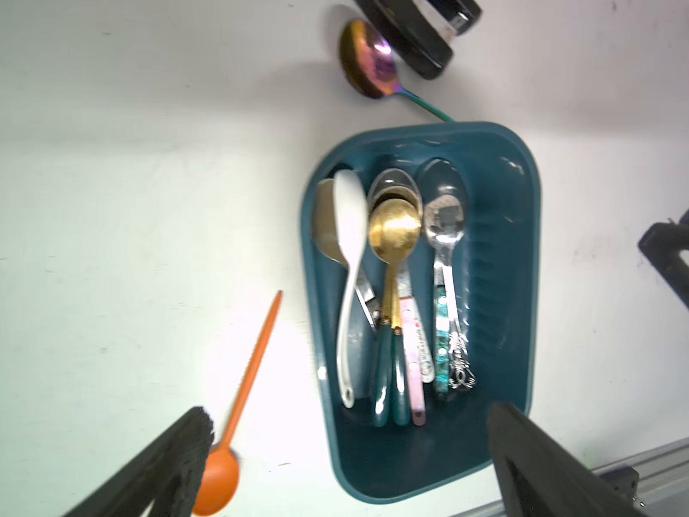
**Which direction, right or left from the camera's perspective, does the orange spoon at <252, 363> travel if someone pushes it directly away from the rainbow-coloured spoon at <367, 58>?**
Left

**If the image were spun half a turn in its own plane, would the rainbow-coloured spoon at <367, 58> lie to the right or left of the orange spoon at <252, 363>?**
Left

